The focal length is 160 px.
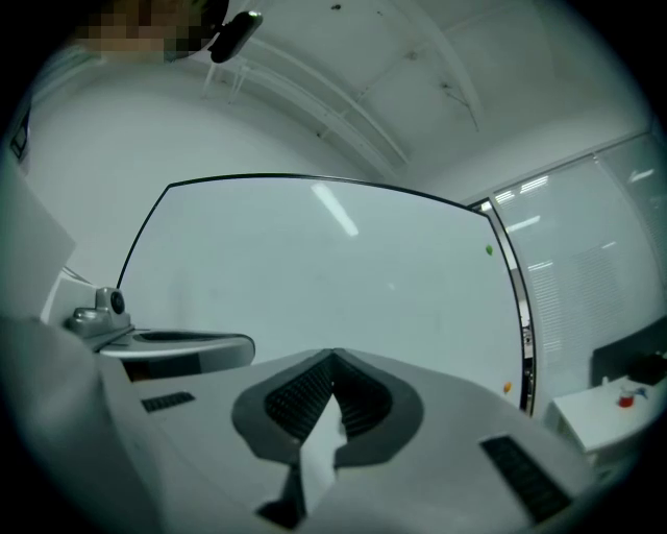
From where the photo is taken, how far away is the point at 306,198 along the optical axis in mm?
360

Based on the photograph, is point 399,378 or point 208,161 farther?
point 208,161

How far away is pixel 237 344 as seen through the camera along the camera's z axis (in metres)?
0.097

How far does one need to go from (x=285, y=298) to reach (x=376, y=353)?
0.611ft

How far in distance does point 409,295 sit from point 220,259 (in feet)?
1.273

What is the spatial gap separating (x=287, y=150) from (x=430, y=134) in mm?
1751

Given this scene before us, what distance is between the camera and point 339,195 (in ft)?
1.229

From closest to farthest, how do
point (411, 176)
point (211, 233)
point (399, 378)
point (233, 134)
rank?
point (399, 378), point (211, 233), point (233, 134), point (411, 176)

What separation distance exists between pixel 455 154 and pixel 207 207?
2.078 meters

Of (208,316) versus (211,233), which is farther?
(211,233)

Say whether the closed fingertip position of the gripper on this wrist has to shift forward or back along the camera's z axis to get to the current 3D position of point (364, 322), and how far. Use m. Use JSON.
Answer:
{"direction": "forward", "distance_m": 0.160}

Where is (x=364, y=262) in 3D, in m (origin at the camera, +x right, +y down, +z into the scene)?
(0.058, -0.011, 0.311)

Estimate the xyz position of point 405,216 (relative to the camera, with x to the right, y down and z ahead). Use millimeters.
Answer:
(182, -132, 373)

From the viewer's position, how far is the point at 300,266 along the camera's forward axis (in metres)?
0.293

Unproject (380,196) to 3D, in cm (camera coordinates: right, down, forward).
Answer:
(12.3, -19.0, 39.1)

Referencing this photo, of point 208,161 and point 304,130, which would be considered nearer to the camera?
point 208,161

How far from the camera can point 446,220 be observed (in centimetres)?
39.1

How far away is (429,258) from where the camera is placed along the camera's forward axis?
0.333m

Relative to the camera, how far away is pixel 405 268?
12.43 inches

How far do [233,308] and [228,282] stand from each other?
52 mm

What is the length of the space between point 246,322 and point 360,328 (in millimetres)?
198

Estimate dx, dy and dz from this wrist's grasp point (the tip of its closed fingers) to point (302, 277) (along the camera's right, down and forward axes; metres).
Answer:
(-0.052, -0.034, 0.179)

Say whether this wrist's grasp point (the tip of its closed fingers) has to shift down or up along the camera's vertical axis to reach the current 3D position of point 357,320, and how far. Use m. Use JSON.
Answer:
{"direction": "down", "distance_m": 0.040}

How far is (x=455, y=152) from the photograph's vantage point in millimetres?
1187

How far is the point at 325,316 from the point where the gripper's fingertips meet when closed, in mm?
161

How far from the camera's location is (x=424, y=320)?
0.909 ft

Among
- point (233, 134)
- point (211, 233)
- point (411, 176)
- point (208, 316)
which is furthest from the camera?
point (411, 176)
